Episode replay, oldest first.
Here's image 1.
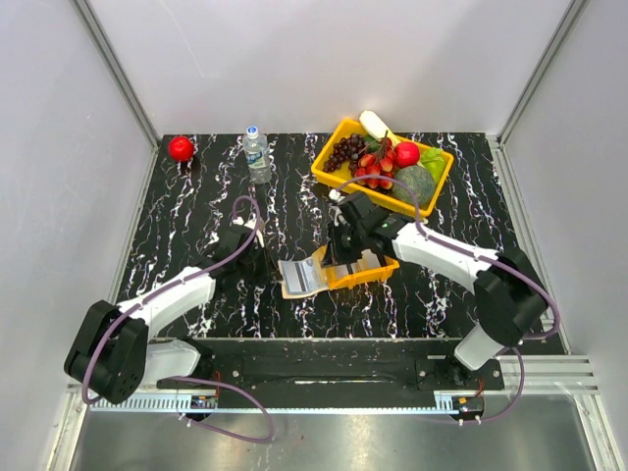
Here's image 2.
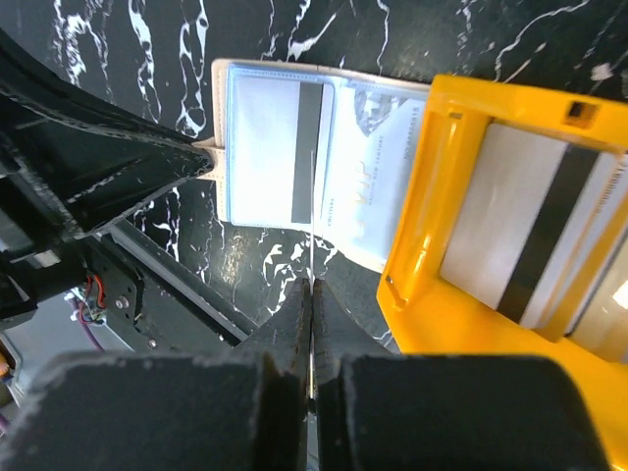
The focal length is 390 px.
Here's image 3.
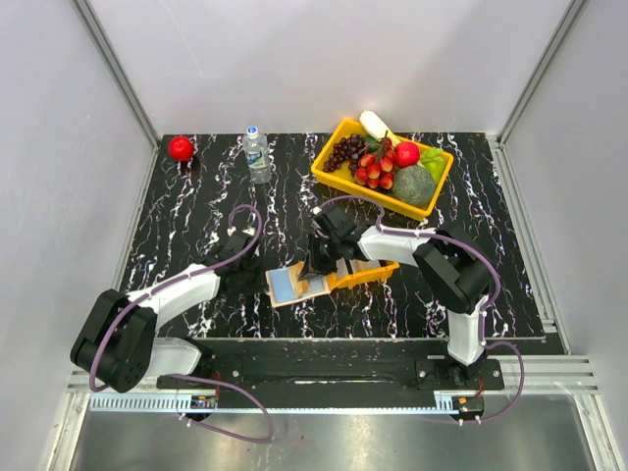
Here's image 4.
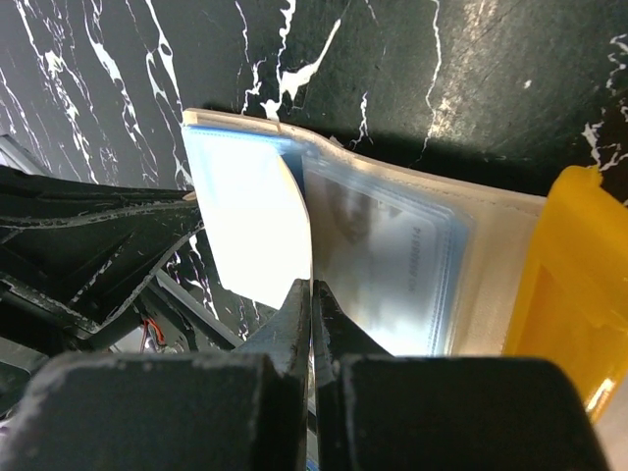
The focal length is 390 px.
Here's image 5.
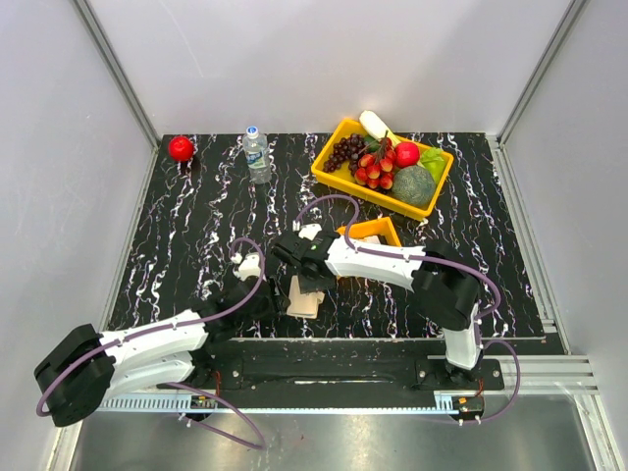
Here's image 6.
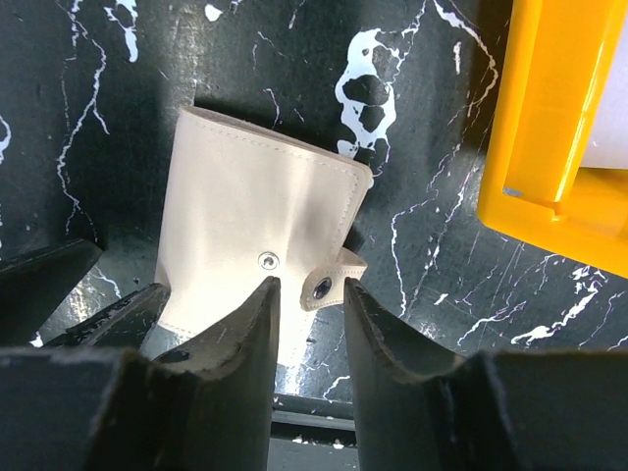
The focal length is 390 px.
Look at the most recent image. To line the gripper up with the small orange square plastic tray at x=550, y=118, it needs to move 7 cm to the right.
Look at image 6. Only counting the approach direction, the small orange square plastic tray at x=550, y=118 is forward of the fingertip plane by 2 cm.
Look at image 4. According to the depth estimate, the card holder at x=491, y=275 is 11 cm from the camera.
